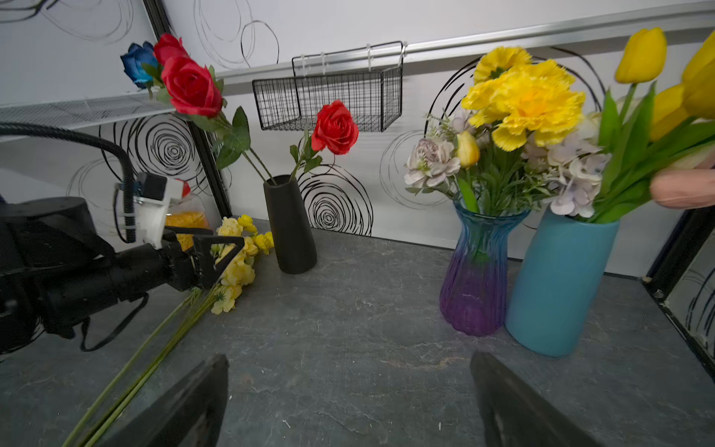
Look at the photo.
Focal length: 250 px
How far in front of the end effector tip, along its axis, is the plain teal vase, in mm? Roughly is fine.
203 mm.
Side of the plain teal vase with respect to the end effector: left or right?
Right.
